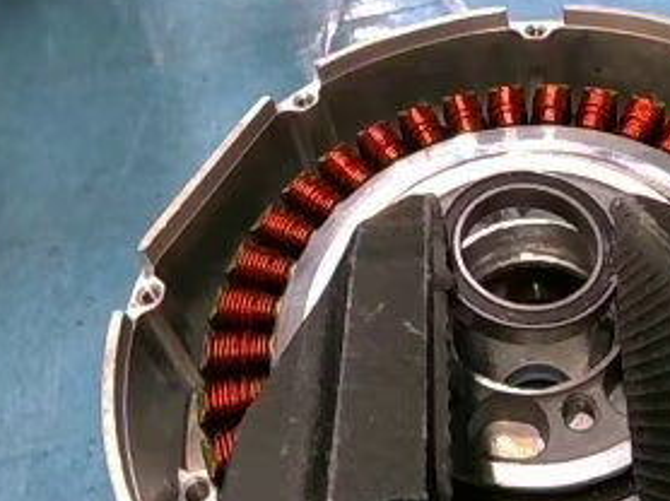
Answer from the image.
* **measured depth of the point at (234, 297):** 5 inches
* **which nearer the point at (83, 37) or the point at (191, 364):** The point at (191, 364)
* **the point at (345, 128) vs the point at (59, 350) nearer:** The point at (345, 128)
